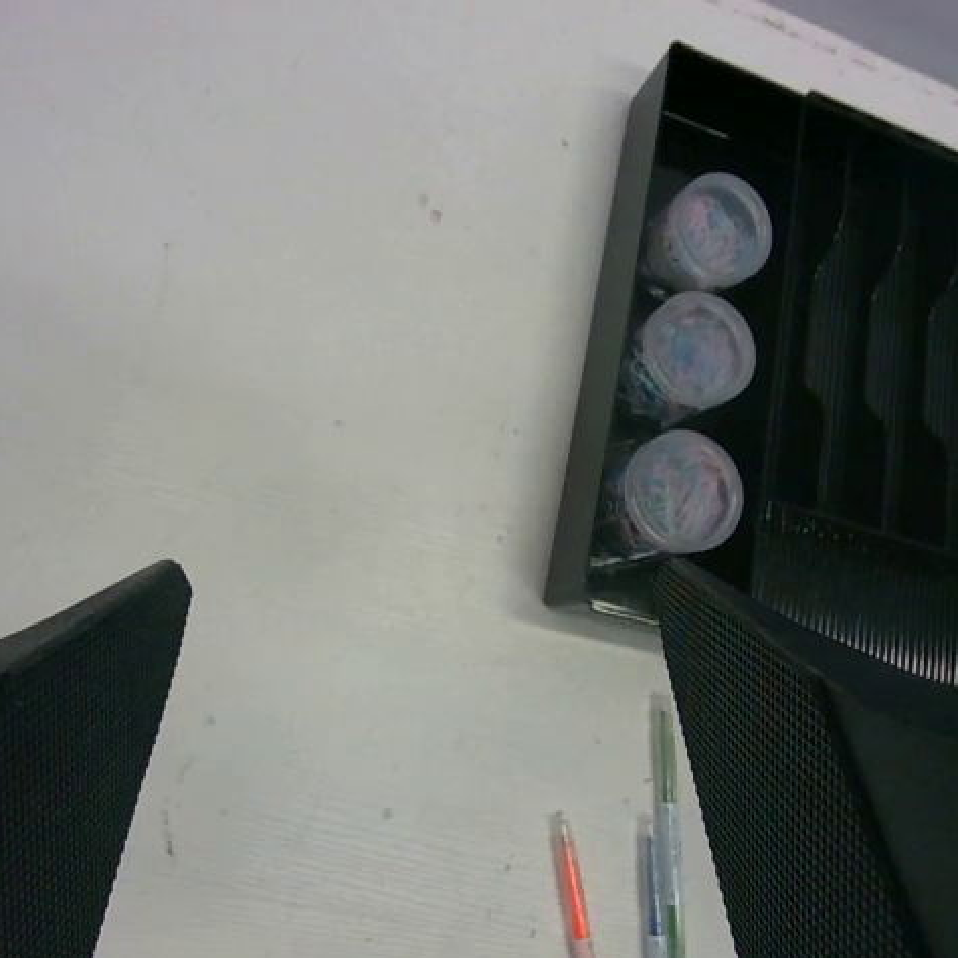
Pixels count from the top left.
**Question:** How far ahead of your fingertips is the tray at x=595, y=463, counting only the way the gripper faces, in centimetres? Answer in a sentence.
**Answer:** The along-axis distance from the fingertips to the tray at x=595, y=463 works out to 18.4 centimetres.

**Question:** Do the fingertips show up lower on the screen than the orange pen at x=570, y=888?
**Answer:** No.

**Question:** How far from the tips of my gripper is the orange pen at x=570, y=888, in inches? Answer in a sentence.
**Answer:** The orange pen at x=570, y=888 sits 11.4 inches from the gripper's fingertips.

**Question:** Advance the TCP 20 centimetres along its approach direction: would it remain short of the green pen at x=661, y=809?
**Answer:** no

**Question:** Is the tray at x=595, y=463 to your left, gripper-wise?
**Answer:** no

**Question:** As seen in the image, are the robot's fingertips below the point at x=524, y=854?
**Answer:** No.

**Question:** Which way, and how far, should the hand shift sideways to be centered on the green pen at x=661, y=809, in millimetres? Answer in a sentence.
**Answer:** Taken left-right from the claw, the green pen at x=661, y=809 is located 113 millimetres to the right.

